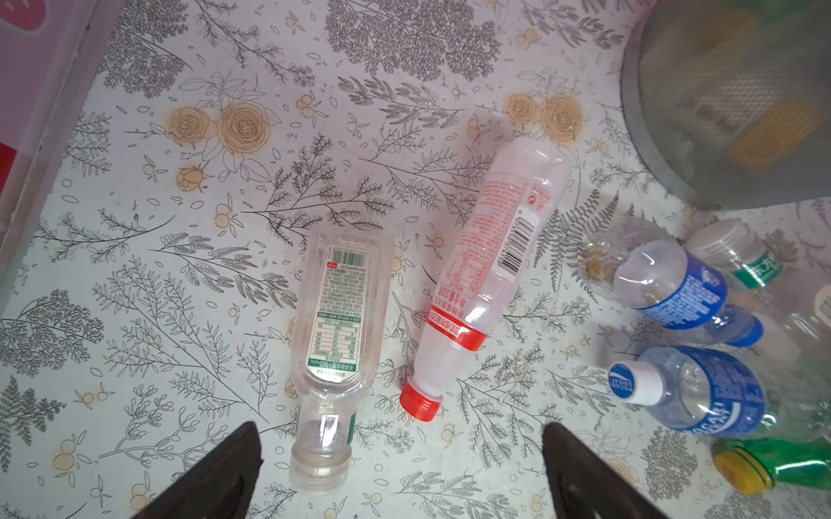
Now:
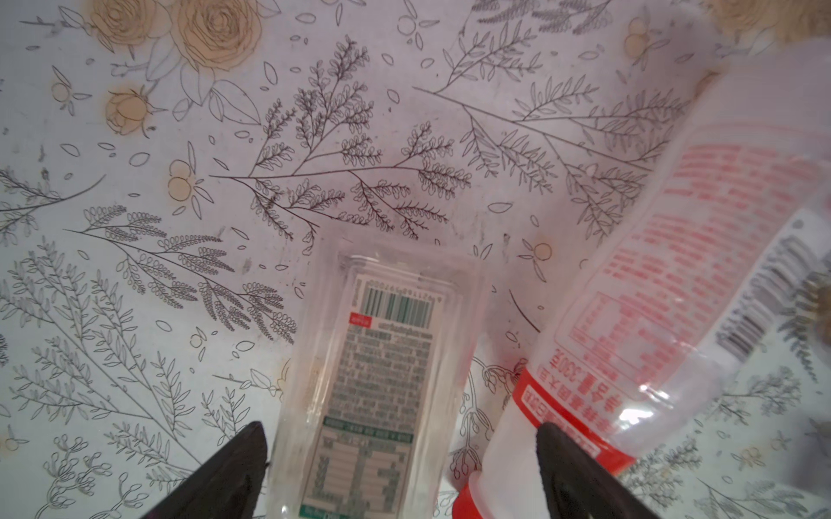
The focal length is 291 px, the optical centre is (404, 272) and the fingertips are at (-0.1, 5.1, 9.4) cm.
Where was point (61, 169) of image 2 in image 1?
[146, 213]
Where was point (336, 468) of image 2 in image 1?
[325, 337]
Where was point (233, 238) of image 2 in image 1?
[256, 247]
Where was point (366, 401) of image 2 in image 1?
[337, 303]
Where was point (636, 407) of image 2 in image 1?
[474, 302]
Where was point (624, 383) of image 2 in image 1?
[465, 291]
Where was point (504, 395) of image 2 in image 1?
[423, 325]
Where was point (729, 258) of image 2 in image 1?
[498, 228]
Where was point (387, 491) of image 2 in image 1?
[350, 347]
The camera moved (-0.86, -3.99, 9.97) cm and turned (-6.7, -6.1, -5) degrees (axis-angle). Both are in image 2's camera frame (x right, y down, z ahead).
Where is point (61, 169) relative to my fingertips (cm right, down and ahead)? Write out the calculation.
Match in image 1: (146, 213)
Lens distortion: small
Without the rotation = (146, 213) rotated by (6.7, 6.1, 5) degrees = (196, 163)
Parallax in x = 196 - 61 = 135 px
Pixels from centre = 196 - 404 = -208 px
Depth = (focal length * move right - pixels from centre * move ahead) / parallax = (291 * (-0.86) - (-208) * 9.97) / 135 = (-250.26 - (-2073.76)) / 135 = 1823.5 / 135 = 13.5 cm
Right of the camera ~ -15.9 cm
Down from the camera ~ -4.5 cm
Offset = (right, down, depth) - fingertips = (-15.9, -4.5, 13.5) - (-0.1, 5.1, 9.4) = (-15.8, -9.6, 4.1) cm
Between the fingers? no
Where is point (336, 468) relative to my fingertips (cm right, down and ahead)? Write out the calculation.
Match in image 1: (325, 337)
Lens distortion: small
Without the rotation = (325, 337) rotated by (6.7, 6.1, 5) degrees = (355, 295)
Parallax in y = 295 - 468 = -173 px
Pixels from centre = 295 - 272 = 23 px
Depth = (focal length * move down - pixels from centre * move ahead) / parallax = (291 * (-3.99) - 23 * 9.97) / (-173) = (-1161.09 - 229.31) / (-173) = -1390.4 / (-173) = 8.0 cm
Right of the camera ~ -1.8 cm
Down from the camera ~ 5.0 cm
Offset = (right, down, depth) - fingertips = (-1.8, 5.0, 8.0) - (-0.1, 5.1, 9.4) = (-1.7, -0.1, -1.4) cm
Between the fingers? yes
